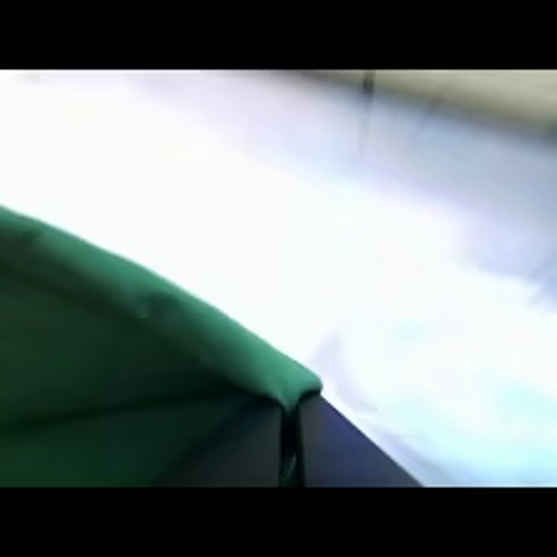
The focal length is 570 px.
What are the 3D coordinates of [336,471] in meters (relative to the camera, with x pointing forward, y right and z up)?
(0.108, 0.018, -0.031)

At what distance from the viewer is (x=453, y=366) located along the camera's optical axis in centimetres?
49.7

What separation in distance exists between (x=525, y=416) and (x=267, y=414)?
416 millimetres

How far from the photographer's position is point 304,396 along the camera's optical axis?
0.15 m

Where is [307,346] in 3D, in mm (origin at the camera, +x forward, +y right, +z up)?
(508, 58, -33)

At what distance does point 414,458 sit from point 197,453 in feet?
1.27

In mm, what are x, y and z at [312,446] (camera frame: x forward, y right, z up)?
(123, 15, -29)

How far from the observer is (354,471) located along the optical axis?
10.8 cm

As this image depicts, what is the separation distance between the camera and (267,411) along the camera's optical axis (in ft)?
0.45

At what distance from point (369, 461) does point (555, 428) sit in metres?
0.44

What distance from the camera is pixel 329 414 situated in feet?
0.45

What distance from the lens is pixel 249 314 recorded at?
0.53m

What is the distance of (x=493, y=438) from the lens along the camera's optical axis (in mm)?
469

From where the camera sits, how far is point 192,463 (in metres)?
0.11

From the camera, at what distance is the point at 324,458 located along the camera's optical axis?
11.5 centimetres
